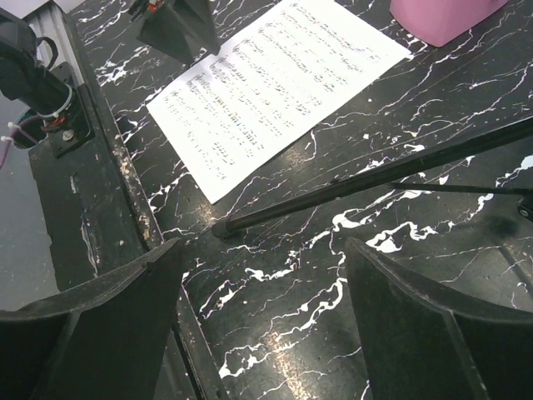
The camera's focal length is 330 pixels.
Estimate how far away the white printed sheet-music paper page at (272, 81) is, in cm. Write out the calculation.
Real size ~ 29.6 cm
Edges: (178, 153), (357, 17)
Size in pixels = sqrt((357 - 178)**2 + (153 - 17)**2) = 225 px
Depth = focal length * real size / size in pixels = 330 * 29.6 / 225 = 43.4 cm
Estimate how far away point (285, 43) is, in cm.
44.5
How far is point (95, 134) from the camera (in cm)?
48.9
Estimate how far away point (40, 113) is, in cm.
49.6
